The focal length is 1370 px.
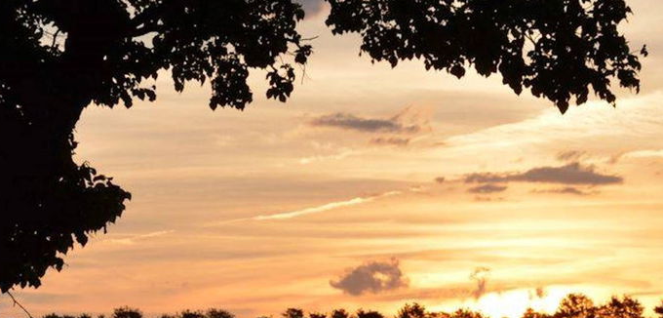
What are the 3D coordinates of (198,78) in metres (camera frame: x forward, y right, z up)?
(11.90, -1.16, 0.70)

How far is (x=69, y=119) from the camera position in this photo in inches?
341

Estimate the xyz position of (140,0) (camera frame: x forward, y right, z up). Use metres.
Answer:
(12.13, -1.69, 1.40)

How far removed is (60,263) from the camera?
31.8 feet

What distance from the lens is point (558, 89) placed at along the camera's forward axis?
32.1ft

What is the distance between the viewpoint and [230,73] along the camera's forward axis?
1182 centimetres

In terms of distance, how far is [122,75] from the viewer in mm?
9707

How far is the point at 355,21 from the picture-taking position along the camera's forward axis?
11057 millimetres

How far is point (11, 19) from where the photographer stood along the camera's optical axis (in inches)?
355

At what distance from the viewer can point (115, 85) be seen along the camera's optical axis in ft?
33.5

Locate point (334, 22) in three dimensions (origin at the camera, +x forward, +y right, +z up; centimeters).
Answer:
(1105, 2, 109)

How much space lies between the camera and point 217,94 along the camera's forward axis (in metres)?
11.9
